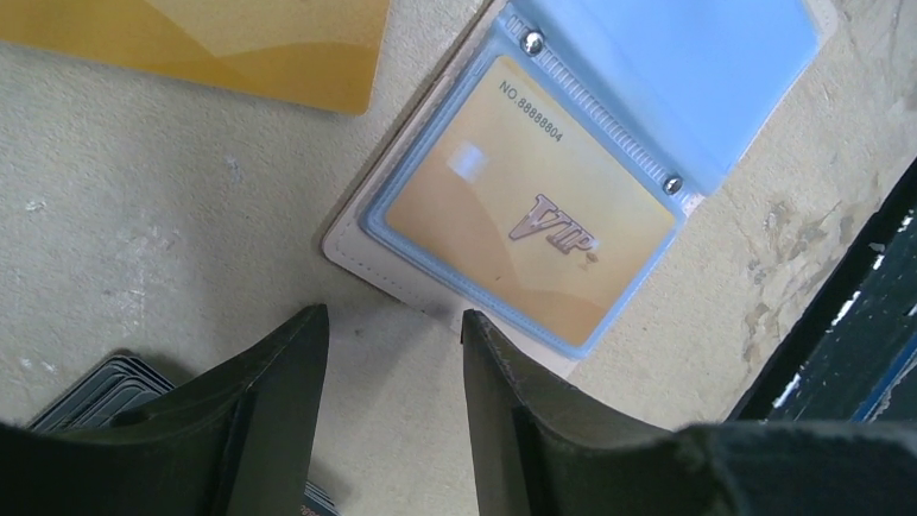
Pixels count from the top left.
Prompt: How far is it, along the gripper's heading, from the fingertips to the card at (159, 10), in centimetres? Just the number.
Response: 2.4

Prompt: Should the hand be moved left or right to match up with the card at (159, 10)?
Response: left

